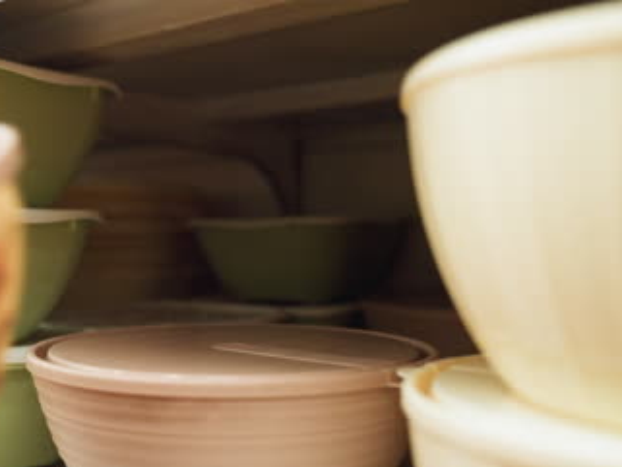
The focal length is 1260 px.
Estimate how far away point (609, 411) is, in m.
0.633
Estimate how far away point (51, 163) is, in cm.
93.7
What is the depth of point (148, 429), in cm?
75.1
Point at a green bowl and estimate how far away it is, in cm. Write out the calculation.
Position in the image: (299, 256)
Edge pixels: (206, 254), (392, 258)
Span in the image = √((392 - 206)² + (258 - 254)²) = 186 px
Real span ≈ 16.5 cm
Distance from the camera = focal length × real span / span in the image = 1260 × 16.5 / 186 = 111.8 cm
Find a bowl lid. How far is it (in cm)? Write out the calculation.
Position in the image: (227, 359)
Edge pixels: (30, 359), (433, 355)
Span in the image = √((433 - 30)² + (359 - 355)²) = 403 px
Real span ≈ 25.7 cm
Distance from the camera = focal length × real span / span in the image = 1260 × 25.7 / 403 = 80.4 cm
